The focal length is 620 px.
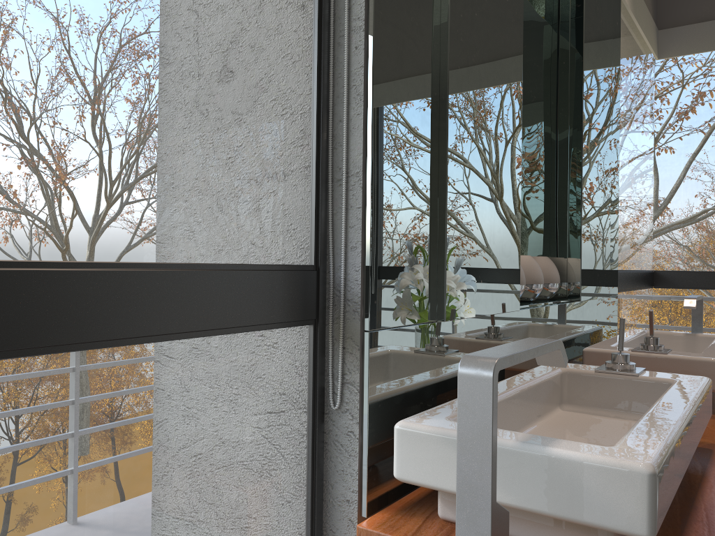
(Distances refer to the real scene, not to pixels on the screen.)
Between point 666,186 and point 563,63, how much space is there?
3.92 m

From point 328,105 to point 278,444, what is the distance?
13.6 ft

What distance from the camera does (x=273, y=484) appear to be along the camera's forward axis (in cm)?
449

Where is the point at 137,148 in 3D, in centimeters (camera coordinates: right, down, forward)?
(-669, -346, 1885)

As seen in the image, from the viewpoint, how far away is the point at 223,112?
5065 millimetres

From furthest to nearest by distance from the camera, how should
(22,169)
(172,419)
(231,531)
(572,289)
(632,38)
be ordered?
1. (632,38)
2. (172,419)
3. (231,531)
4. (22,169)
5. (572,289)

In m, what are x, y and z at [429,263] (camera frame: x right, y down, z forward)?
(0.13, 0.00, 1.11)

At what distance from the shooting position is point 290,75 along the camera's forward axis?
5159 mm

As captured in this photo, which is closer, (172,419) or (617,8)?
(617,8)

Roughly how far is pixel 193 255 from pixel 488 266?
4.21m

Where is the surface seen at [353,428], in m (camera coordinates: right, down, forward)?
(-0.01, 0.26, 0.96)

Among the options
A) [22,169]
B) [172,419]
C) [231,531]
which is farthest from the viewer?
[172,419]

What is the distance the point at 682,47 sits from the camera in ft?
10.4

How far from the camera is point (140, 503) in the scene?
5286mm

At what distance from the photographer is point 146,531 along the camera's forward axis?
496cm

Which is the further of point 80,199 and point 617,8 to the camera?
point 80,199

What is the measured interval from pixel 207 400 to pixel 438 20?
4.31 m

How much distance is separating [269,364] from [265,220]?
1.18 metres

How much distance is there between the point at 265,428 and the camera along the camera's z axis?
483cm

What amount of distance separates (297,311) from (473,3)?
2.37ft

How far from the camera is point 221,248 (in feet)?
17.2

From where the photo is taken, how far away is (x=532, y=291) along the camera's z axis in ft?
5.60

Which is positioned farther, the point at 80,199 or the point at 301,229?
the point at 301,229
